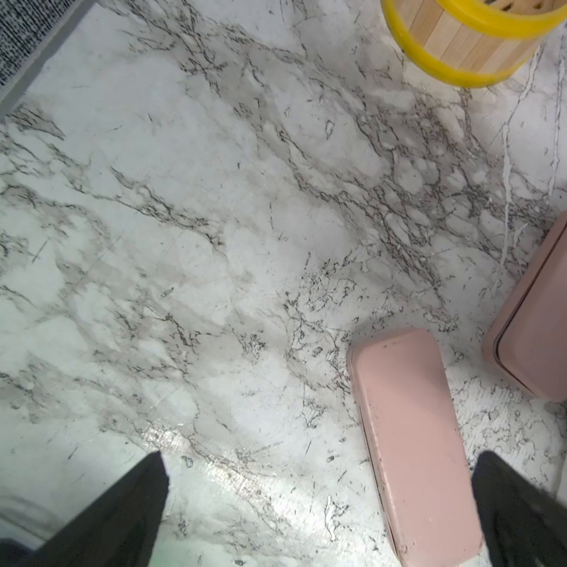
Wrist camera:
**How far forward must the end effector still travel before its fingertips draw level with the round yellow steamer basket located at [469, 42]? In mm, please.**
242 mm.

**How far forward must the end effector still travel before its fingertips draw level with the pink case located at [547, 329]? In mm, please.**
146 mm.

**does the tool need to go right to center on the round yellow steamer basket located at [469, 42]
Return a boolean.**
True

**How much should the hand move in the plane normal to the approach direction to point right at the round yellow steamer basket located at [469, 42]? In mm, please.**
You'd move 123 mm to the right and 137 mm up.

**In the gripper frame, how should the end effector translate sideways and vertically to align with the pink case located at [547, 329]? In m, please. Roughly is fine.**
The alignment correction needed for the pink case located at [547, 329] in the gripper frame is 0.18 m to the right and 0.05 m down.

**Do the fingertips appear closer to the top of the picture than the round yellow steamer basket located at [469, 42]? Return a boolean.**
False.

